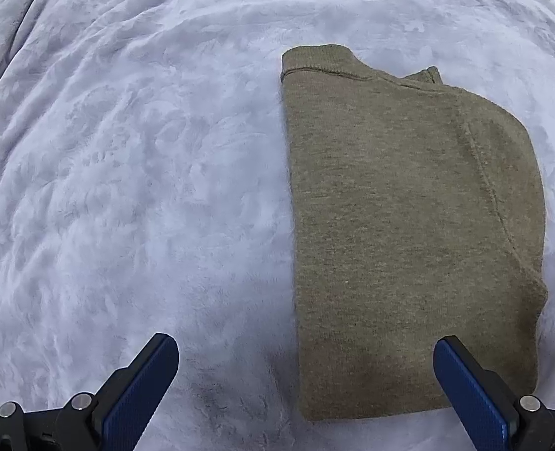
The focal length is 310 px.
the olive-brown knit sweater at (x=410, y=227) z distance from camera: 0.19 meters
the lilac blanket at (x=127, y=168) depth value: 0.26 meters
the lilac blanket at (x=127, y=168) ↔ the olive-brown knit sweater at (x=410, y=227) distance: 0.25 meters
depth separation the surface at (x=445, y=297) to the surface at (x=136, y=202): 0.07 meters
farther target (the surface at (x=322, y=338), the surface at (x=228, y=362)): the surface at (x=228, y=362)
